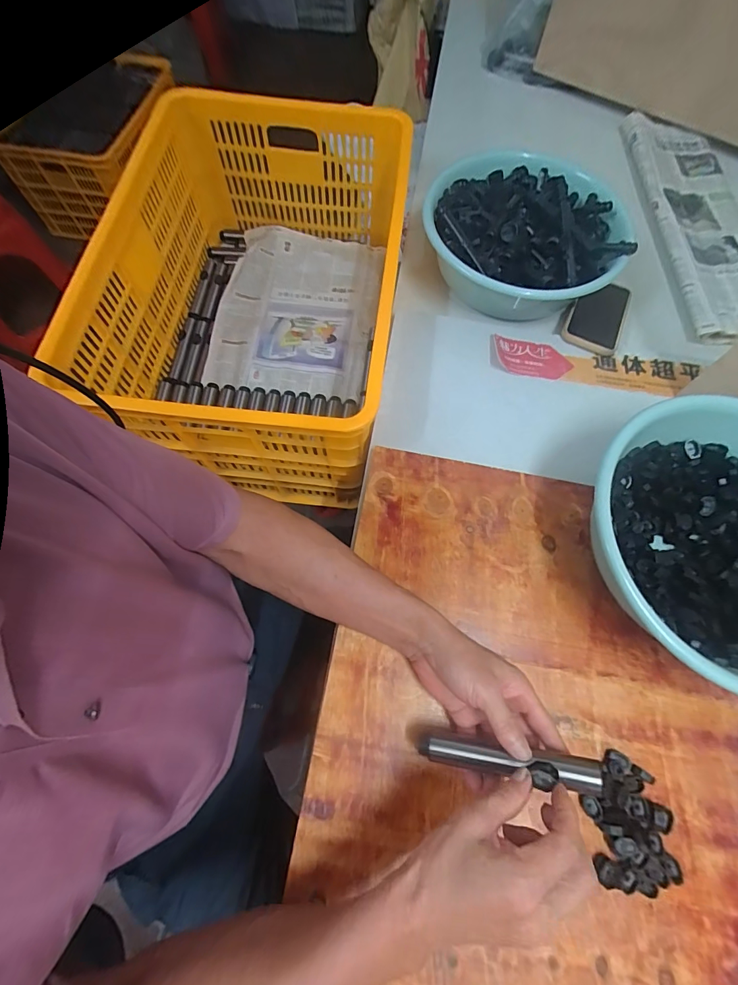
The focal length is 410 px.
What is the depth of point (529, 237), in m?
0.583
